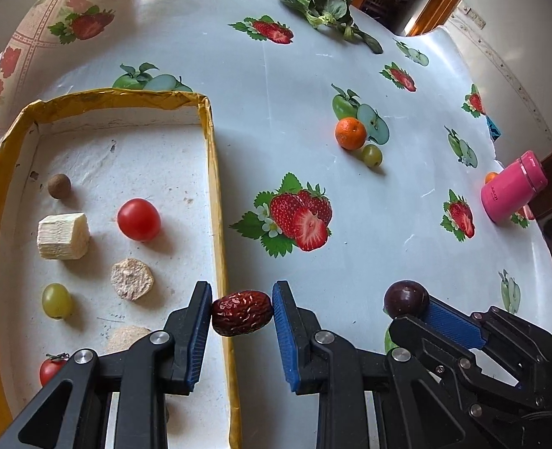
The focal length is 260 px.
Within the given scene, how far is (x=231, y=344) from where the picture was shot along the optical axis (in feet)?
0.44

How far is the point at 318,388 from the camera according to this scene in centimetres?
6.6

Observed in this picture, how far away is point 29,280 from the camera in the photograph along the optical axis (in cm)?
12.8

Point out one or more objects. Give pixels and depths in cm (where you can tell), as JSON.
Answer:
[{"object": "pink cup", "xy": [513, 187]}, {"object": "mandarin", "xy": [350, 133], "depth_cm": 25.1}, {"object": "yellow-rimmed white tray", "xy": [213, 182], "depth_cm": 17.3}, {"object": "wrinkled red date", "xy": [241, 313], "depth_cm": 10.4}, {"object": "cherry tomato", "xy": [138, 219], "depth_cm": 15.6}, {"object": "brown longan", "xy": [58, 186], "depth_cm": 14.6}]

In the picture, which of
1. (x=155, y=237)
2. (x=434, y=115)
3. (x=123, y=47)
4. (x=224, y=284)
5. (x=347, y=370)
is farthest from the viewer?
(x=434, y=115)

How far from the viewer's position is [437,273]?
0.810ft

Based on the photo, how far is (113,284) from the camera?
0.14m

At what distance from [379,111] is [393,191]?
126 mm

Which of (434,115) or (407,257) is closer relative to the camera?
(407,257)

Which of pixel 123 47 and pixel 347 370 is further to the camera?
pixel 123 47

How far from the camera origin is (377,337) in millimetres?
199

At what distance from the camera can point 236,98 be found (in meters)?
0.24

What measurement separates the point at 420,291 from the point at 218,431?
163 mm

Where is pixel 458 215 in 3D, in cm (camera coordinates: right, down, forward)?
(25.9, -1.2, 29.6)

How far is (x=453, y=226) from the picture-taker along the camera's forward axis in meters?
0.28

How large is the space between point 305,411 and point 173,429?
9.9 cm

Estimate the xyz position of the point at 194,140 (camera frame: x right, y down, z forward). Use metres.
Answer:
(-0.072, -0.076, 0.216)

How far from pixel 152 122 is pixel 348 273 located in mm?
225
